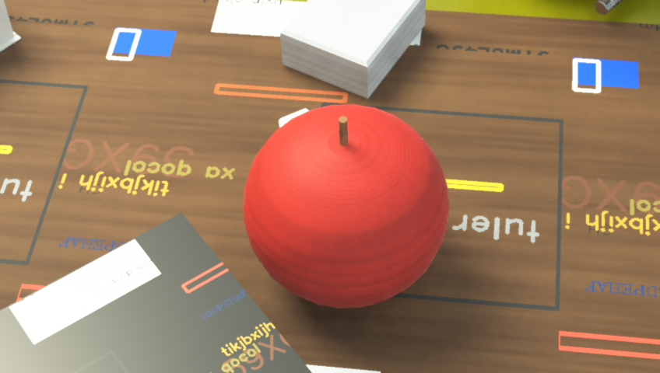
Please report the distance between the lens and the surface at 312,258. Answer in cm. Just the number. 38.1
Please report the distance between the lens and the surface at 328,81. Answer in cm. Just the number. 47.9
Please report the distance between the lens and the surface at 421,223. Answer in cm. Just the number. 38.5
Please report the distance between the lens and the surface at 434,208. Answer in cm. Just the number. 38.9
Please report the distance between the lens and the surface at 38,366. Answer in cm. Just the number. 37.6
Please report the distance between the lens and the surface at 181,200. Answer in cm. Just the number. 44.8
